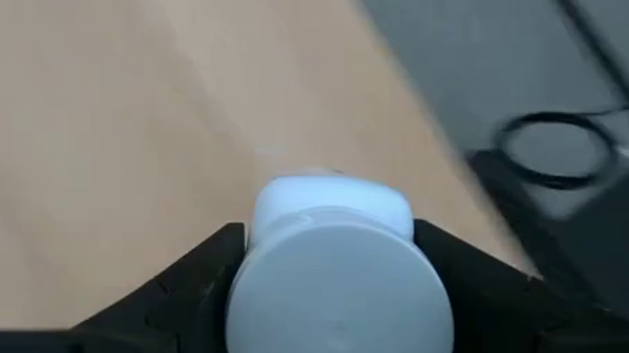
- Determine whether the spot at (531, 50) or the spot at (172, 39) is closer to the camera.
A. the spot at (531, 50)
B. the spot at (172, 39)
- B
- what depth is the spot at (71, 208) at
A. 41.7 centimeters
B. 90.5 centimeters
C. 8.8 centimeters
D. 19.2 centimeters
- D
- Is the spot at (223, 342) or is the spot at (162, 22) the farther one from the camera?
A. the spot at (223, 342)
B. the spot at (162, 22)
- B
- farther from camera: the spot at (572, 62) than the spot at (11, 266)?
A. No
B. Yes
- B
- Could you tell me how far apart the spot at (223, 342) and the spot at (162, 22) really are?
A. 9.4 centimeters
B. 17.6 centimeters
- B
